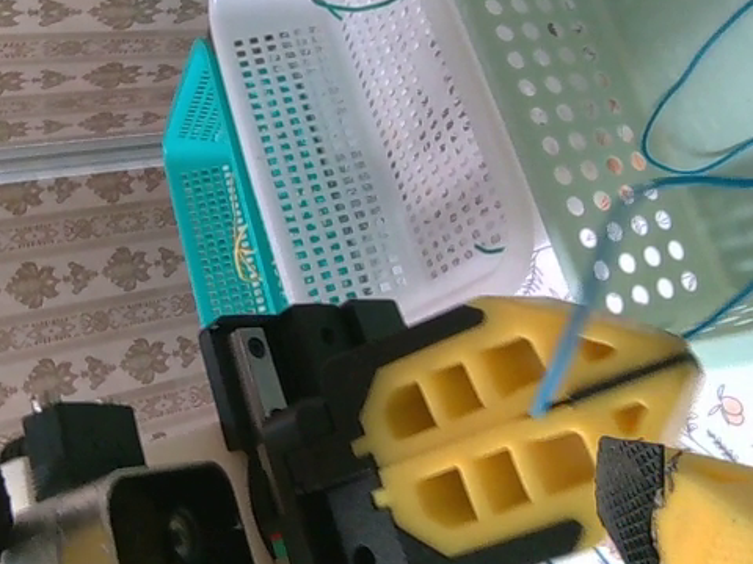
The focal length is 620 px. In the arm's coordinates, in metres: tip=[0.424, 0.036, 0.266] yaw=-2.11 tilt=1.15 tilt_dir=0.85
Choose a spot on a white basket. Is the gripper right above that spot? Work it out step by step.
White basket: pixel (327, 137)
Where the gripper would land: (571, 396)
Error right in the image ≈ -0.391 m
Error up in the image ≈ 0.009 m
Image right, in the arm's axes = (cos(yaw), sin(yaw)) = (cos(-2.11), sin(-2.11)) = (-0.513, -0.858)
Image up, in the arm's axes = (-sin(yaw), cos(yaw)) = (0.858, -0.513)
Move = error right × image right + error up × image up = -0.391 × (-0.513, -0.858) + 0.009 × (0.858, -0.513) = (0.208, 0.331) m
Goal = tip + move = (0.424, 0.036) + (0.208, 0.331) = (0.632, 0.367) m
Length of the move = √(0.208² + 0.331²) = 0.391 m
Lined up (within 0.02 m)? 0.391 ≥ 0.02, so no
